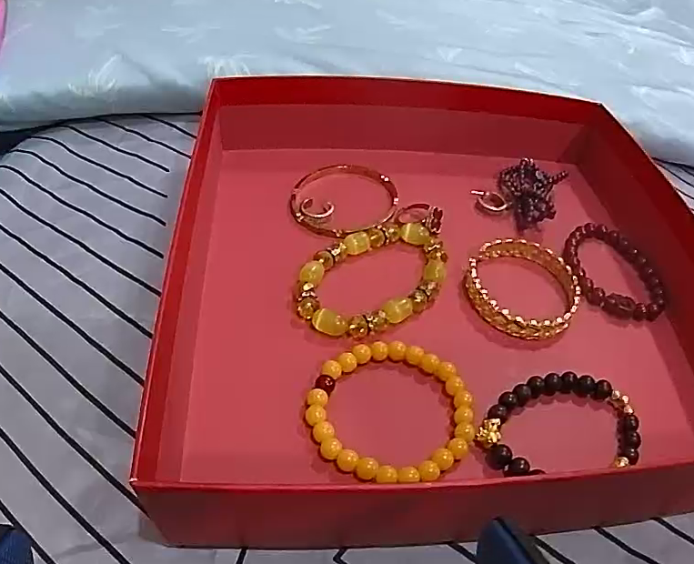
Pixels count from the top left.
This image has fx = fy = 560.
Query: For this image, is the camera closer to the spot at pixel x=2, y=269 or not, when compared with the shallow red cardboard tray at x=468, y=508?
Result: nope
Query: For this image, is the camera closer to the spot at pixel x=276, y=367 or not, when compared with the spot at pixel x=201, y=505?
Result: nope
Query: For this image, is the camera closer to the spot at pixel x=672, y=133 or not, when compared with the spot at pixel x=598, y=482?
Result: nope
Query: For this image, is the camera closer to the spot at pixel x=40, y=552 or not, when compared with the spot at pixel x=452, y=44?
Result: yep
